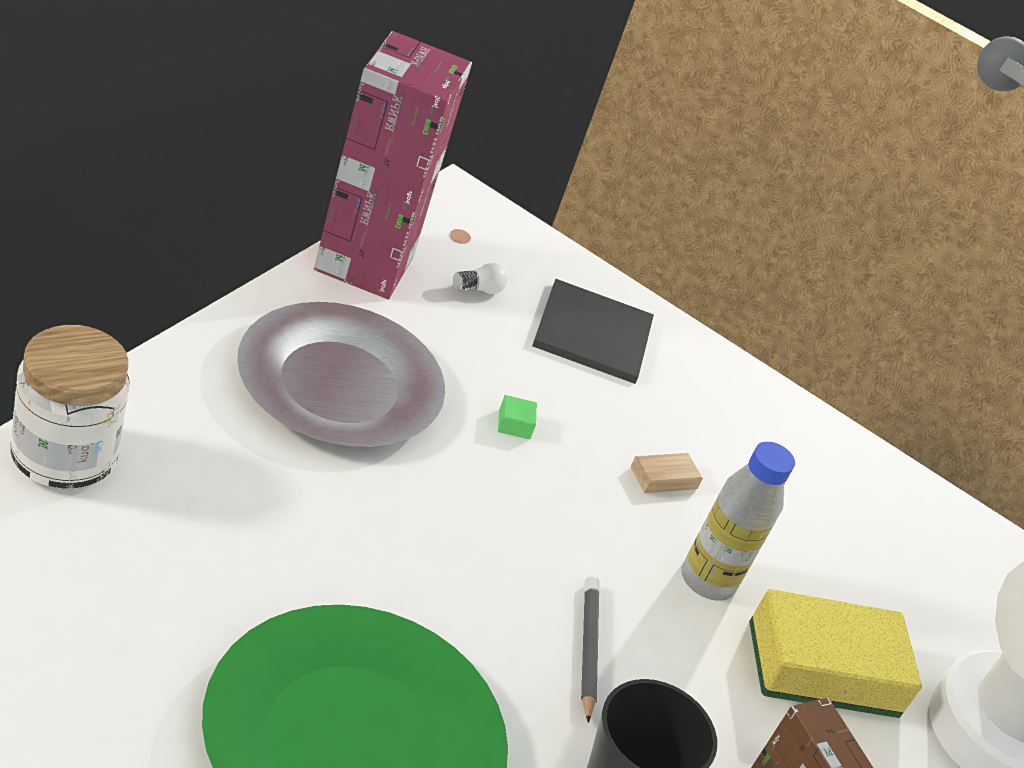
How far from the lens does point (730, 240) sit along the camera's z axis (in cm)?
175.5

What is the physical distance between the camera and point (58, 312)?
7.751 feet

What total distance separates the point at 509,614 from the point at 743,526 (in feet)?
0.579

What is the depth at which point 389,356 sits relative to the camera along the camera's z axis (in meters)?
1.260

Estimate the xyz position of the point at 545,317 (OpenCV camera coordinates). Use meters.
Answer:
(0.029, -0.057, 1.352)

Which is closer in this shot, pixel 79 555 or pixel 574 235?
pixel 79 555

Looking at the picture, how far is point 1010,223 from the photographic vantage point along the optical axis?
1566mm

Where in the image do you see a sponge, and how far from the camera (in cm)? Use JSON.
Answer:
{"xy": [834, 653], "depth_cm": 111.1}

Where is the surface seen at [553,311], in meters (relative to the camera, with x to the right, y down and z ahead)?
(0.036, -0.062, 1.361)

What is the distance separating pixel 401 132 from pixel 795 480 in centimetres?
42.5

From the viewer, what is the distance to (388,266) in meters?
1.302

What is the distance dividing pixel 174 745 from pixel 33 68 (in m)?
2.104

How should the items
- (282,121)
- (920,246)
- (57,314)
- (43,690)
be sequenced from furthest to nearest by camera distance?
(282,121)
(57,314)
(920,246)
(43,690)

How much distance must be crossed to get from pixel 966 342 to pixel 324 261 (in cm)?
71.4

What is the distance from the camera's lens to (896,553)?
1.266m

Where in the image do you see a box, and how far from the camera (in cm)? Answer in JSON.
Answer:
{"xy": [390, 163], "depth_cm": 124.3}

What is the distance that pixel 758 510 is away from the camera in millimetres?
1111

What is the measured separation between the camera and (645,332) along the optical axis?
1376mm

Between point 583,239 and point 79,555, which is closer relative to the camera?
point 79,555
